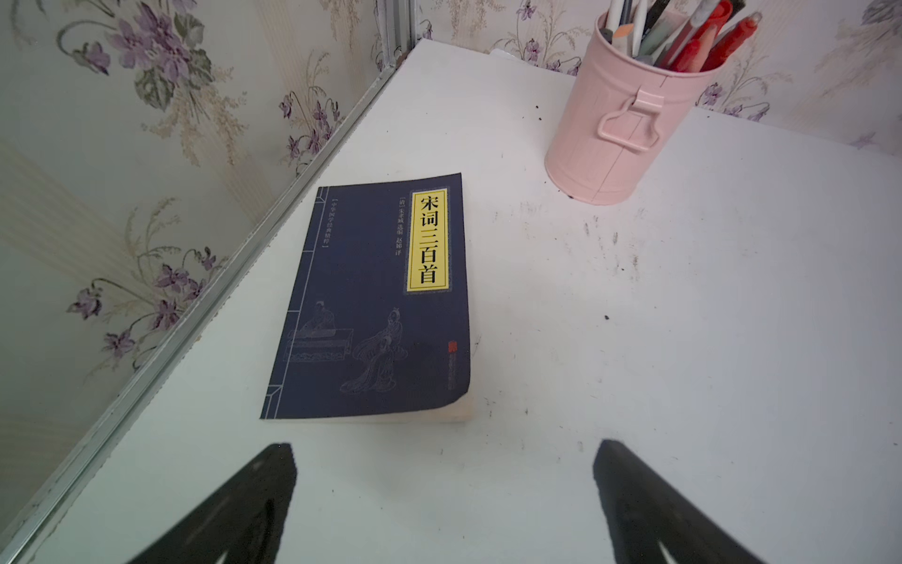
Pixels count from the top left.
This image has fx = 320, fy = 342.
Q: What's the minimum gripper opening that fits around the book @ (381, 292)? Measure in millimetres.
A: 131 millimetres.
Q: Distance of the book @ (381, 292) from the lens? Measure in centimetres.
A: 23.0 centimetres.
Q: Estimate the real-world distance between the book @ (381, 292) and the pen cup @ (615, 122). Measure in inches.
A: 8.2 inches.
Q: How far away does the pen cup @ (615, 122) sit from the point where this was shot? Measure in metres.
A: 0.232 metres.
